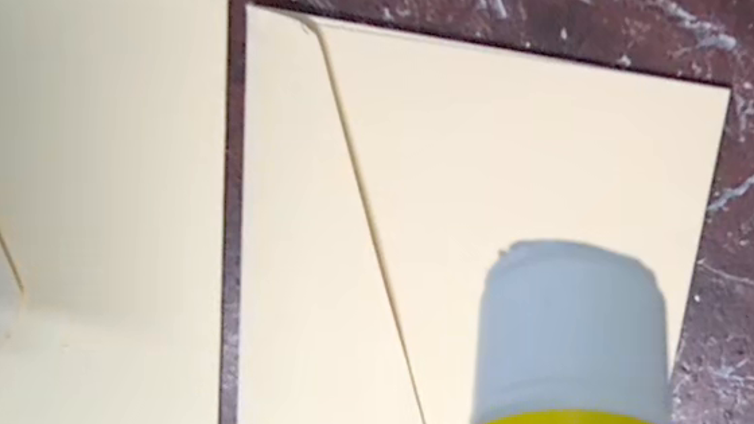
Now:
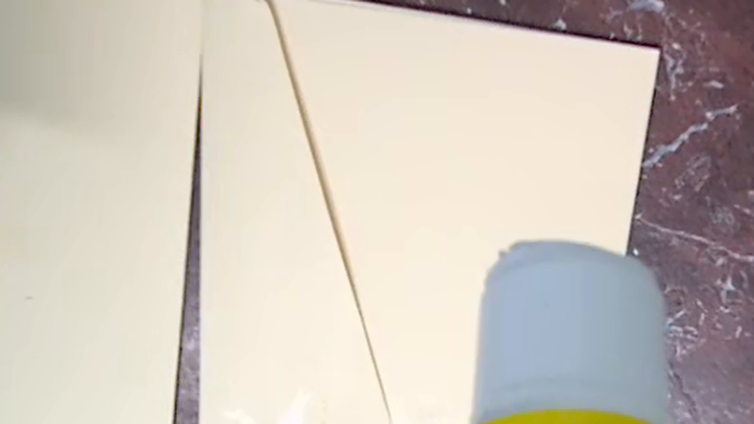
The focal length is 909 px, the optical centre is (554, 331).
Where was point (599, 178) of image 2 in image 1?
[660, 218]
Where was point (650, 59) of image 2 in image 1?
[720, 99]
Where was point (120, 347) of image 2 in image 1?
[155, 384]
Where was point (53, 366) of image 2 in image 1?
[86, 402]
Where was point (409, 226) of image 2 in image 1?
[459, 267]
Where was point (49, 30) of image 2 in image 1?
[85, 58]
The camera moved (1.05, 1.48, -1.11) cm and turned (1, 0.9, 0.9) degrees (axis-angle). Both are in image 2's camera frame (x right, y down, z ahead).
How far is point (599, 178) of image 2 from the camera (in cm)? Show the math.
Match in image 1: (660, 218)
Lens distortion: small, but non-square pixels can throw off triangulation
Depth ~ 22.7 cm
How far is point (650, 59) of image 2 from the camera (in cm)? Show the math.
Match in image 1: (720, 99)
Lens distortion: small, but non-square pixels can throw off triangulation
Depth ~ 21.7 cm
